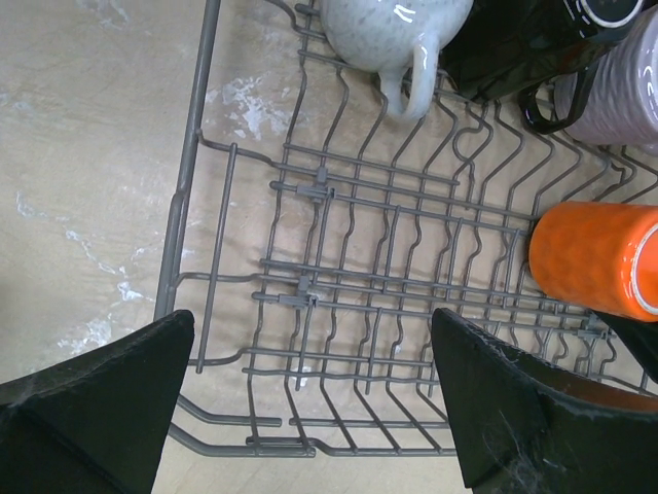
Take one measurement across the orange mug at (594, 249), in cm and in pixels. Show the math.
Real size ≈ 8.4 cm
Edge pixels: (592, 309), (596, 202)
Size in pixels = sqrt((596 - 592)^2 + (309 - 202)^2) = 107 px
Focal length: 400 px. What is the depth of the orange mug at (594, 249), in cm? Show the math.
Depth = focal length * real size / size in pixels = 400 * 8.4 / 107 = 31.4 cm
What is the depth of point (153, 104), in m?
0.280
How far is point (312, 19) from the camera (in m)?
0.297
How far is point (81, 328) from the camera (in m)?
0.285
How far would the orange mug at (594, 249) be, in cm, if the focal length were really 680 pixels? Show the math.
Depth = focal length * real size / size in pixels = 680 * 8.4 / 107 = 53.4 cm
